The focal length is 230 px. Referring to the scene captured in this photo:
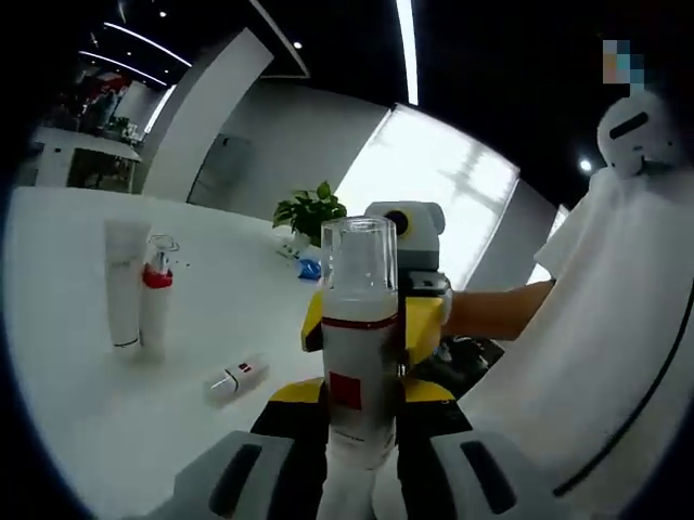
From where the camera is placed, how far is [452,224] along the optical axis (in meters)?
2.234

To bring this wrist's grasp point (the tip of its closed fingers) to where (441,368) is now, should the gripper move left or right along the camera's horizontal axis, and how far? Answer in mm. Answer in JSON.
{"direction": "right", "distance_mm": 626}

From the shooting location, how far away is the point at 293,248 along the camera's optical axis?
0.985 metres

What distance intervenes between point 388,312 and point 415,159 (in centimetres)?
257.1

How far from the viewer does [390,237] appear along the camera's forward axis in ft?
0.319

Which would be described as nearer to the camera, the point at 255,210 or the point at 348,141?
the point at 348,141

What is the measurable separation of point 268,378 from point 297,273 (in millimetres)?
574

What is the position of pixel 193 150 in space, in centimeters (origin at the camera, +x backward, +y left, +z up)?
(-177.7, 181.6, 138.4)

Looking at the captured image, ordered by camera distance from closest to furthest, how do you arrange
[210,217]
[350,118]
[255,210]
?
[210,217] → [350,118] → [255,210]

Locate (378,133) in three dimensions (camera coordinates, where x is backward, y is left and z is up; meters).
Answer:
(-2.271, -0.252, 1.618)

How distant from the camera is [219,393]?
23.3 cm

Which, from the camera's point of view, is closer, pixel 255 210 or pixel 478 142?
pixel 478 142

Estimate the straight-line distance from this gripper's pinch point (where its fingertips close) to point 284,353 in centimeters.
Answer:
32.4

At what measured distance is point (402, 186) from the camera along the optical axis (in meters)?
2.294

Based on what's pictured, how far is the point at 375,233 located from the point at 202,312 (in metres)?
0.405

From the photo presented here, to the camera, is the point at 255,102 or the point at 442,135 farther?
the point at 255,102

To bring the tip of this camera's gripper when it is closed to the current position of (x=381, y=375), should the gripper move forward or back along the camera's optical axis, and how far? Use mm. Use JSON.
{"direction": "back", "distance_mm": 32}

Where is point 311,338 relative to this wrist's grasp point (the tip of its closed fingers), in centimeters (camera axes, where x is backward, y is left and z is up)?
(2.2, 1.8, 2.1)

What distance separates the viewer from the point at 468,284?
7.271ft

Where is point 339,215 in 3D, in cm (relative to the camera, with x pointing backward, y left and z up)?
(-101.5, 7.7, 27.0)

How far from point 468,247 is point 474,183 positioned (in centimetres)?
72.2

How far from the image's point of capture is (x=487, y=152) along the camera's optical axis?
6.742ft

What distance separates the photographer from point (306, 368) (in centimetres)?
39.5

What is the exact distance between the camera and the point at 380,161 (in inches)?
90.92

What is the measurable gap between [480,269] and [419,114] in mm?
1920

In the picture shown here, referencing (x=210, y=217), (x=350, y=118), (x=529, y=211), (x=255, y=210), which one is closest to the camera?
(x=210, y=217)

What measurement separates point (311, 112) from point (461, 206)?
2.130m
